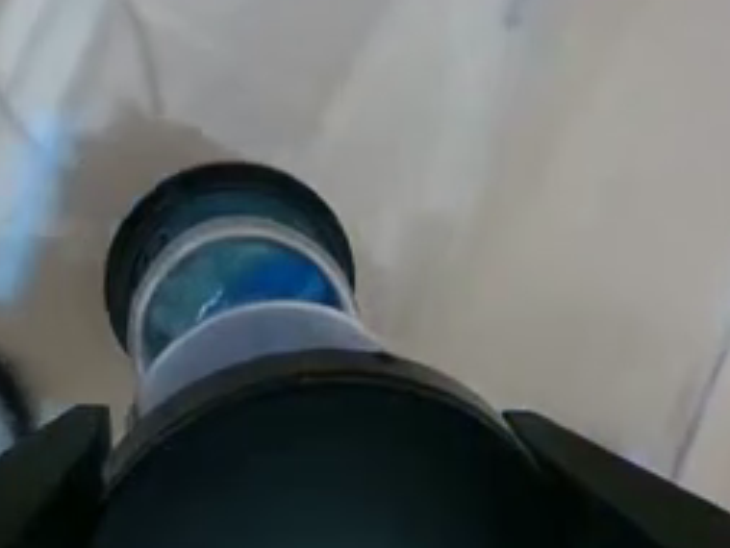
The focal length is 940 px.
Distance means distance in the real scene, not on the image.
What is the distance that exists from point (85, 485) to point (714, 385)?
0.171 meters

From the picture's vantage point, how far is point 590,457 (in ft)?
0.311

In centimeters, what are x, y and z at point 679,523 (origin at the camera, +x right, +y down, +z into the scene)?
(2.5, 2.0, 8.0)

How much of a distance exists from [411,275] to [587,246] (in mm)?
39

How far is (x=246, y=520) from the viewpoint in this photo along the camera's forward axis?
0.080 m

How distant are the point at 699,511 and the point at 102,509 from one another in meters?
0.051

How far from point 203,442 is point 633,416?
6.25 inches

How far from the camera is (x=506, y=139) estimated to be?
204 millimetres

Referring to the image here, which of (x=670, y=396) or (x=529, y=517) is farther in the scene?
(x=670, y=396)

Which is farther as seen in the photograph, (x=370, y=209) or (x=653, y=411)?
(x=653, y=411)

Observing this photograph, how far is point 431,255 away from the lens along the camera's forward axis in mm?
203

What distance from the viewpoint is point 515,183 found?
0.675 feet

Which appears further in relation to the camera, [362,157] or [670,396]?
[670,396]

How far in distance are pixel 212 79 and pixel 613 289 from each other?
9.8cm

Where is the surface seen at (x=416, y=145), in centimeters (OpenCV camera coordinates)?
(1.0, -2.7, 19.9)

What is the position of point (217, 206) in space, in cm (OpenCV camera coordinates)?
(-2.8, -1.3, 17.2)

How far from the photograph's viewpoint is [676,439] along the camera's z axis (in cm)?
22.1

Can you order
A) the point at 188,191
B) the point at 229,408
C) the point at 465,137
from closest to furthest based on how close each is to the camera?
the point at 229,408 < the point at 188,191 < the point at 465,137

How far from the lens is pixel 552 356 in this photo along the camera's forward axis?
0.212 m

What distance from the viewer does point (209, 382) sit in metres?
0.082

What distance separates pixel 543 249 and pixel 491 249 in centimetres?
1.2

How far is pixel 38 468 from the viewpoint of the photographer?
0.082 metres

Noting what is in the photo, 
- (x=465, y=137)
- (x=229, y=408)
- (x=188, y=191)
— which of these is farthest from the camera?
(x=465, y=137)
